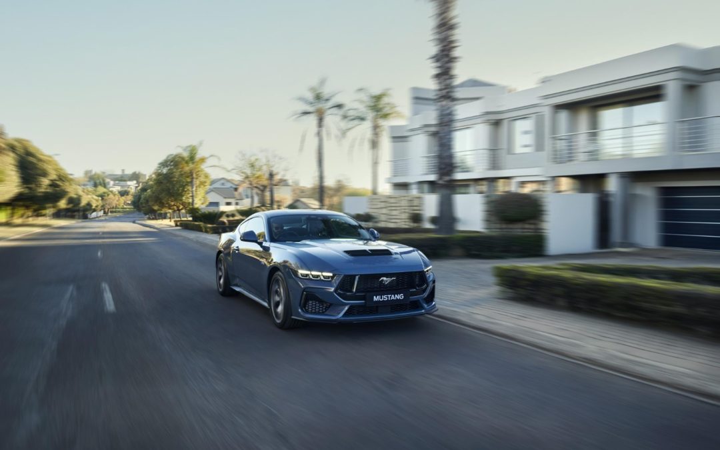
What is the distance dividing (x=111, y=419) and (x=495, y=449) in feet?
8.85

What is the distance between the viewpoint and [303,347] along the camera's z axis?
5.99m

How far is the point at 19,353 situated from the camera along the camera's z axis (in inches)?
227

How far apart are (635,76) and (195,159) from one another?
198 ft

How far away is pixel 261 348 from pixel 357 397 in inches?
73.6

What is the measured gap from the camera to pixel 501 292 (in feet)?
29.9

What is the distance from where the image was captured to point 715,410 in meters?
4.19

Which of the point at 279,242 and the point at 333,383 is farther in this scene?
the point at 279,242

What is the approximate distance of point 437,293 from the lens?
941cm

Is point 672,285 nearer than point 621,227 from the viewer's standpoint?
Yes

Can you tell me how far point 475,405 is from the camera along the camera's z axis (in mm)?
4242

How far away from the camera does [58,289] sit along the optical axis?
1052cm

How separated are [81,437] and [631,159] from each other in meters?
18.0

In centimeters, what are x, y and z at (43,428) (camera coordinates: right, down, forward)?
(-219, 141, 374)

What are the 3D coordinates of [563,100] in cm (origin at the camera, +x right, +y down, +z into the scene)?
(771, -474, 2058)

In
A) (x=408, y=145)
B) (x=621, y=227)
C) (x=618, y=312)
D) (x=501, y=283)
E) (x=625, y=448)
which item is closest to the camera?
(x=625, y=448)

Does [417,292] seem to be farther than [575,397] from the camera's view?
Yes

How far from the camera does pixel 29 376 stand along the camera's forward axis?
4.95m

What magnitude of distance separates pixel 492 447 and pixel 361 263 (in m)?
3.16

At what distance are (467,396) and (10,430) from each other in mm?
3360

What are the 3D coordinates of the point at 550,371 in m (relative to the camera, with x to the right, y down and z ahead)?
(1.83, 1.40, 5.20)

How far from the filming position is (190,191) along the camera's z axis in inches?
2879

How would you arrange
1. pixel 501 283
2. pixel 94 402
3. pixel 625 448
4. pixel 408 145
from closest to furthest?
pixel 625 448, pixel 94 402, pixel 501 283, pixel 408 145
